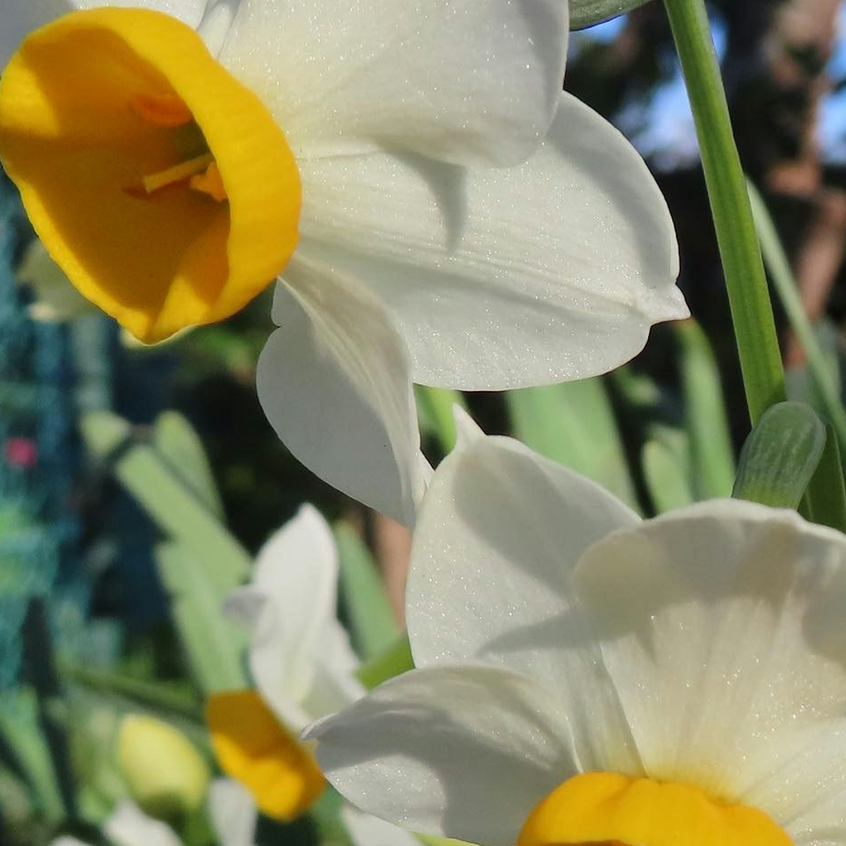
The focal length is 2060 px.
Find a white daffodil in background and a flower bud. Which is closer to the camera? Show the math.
White daffodil in background: at (302, 99), depth ≈ 11.7 cm
Flower bud: at (160, 767), depth ≈ 19.9 cm
Depths: 11.7 < 19.9
Closer to the camera: white daffodil in background
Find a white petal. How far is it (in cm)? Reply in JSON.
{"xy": [505, 254], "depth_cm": 11.5}
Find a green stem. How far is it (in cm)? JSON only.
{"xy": [725, 194], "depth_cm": 11.8}
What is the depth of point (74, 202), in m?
0.120
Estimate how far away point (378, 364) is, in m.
0.116
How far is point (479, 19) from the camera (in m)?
0.107
